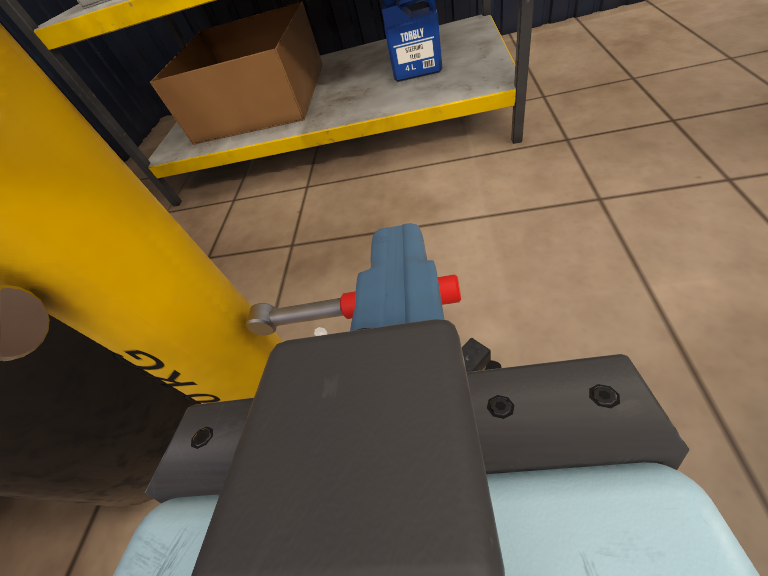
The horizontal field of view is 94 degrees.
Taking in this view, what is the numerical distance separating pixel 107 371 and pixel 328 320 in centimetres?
52.4

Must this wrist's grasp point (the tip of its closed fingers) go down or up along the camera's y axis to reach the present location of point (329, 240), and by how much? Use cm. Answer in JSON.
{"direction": "up", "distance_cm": 14.8}

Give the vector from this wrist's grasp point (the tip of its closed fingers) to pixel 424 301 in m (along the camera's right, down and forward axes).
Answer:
(0.004, 0.019, -0.050)

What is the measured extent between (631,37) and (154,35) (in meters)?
2.455

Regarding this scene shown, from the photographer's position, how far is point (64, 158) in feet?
0.476

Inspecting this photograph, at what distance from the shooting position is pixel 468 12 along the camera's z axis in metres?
1.876

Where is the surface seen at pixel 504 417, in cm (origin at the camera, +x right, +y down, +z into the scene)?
(2.2, 2.3, 6.4)

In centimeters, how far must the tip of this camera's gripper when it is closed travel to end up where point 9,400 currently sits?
64.2

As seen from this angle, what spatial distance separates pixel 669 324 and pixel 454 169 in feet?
2.711

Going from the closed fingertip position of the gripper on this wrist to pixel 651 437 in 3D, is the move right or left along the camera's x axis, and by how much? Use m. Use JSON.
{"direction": "right", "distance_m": 0.034}

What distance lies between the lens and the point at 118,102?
2041 millimetres

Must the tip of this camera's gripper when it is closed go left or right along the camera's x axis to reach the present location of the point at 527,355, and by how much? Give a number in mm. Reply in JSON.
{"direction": "right", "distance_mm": 325}

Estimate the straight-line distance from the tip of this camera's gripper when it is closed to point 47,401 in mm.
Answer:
655

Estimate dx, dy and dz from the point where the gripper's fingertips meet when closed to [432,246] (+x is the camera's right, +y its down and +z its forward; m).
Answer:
(0.142, -0.113, 0.950)

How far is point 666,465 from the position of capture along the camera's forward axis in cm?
5.6

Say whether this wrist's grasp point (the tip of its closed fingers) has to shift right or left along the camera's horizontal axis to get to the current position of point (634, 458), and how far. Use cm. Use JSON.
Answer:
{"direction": "right", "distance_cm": 3.1}

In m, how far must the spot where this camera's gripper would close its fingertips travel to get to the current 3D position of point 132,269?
0.133

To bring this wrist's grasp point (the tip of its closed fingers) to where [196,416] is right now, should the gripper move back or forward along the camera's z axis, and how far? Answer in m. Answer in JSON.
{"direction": "back", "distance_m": 0.078}

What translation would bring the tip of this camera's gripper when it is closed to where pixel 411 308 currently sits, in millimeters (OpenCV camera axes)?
(0, 21, -52)

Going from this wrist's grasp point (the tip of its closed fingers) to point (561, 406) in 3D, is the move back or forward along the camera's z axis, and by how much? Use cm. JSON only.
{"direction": "back", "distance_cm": 9.4}
